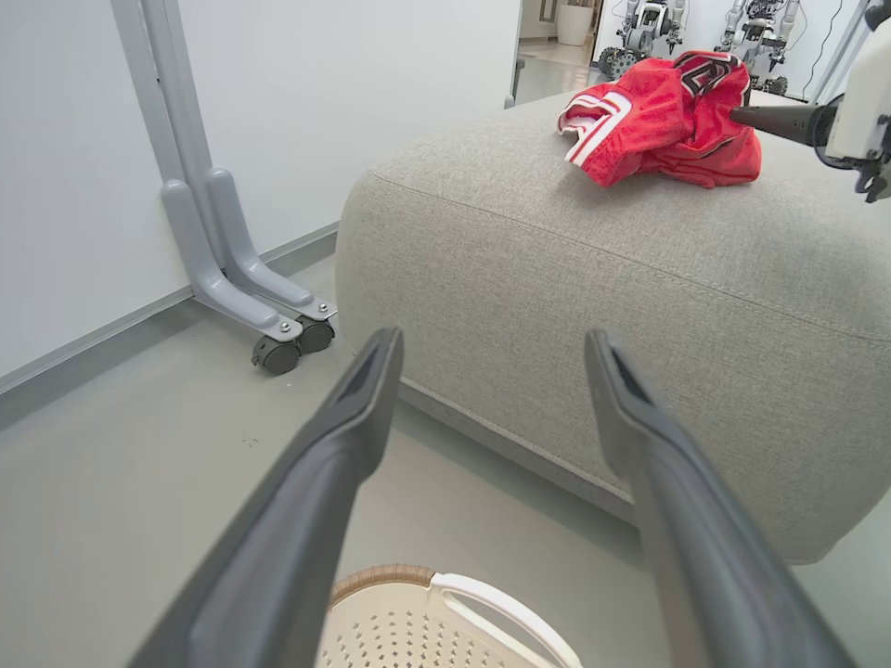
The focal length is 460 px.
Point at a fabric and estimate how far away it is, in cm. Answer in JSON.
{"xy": [651, 123], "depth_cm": 35.6}
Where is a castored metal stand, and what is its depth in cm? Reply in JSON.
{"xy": [201, 200], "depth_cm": 65.4}
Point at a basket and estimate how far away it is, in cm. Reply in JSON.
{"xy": [403, 624], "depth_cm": 33.7}
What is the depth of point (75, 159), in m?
0.505
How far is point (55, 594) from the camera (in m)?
0.406
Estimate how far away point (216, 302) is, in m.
0.673
